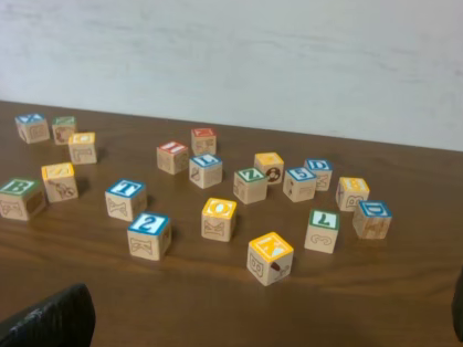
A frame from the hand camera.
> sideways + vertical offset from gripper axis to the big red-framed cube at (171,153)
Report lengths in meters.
Move the gripper 0.126 meters to the left and 0.078 meters down.
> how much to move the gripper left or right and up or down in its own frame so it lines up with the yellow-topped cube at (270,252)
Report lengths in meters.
To line the gripper up with the yellow-topped cube at (270,252) in its own frame, it should move 0.002 meters to the left and 0.110 meters down.
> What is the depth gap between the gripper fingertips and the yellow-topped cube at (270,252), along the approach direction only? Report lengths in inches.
Something like 7.3 inches.
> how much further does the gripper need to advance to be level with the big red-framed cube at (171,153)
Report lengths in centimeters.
That'd be 35.1 centimeters.
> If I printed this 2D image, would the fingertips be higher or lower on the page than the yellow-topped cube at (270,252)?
In the 2D image, the fingertips appear lower than the yellow-topped cube at (270,252).
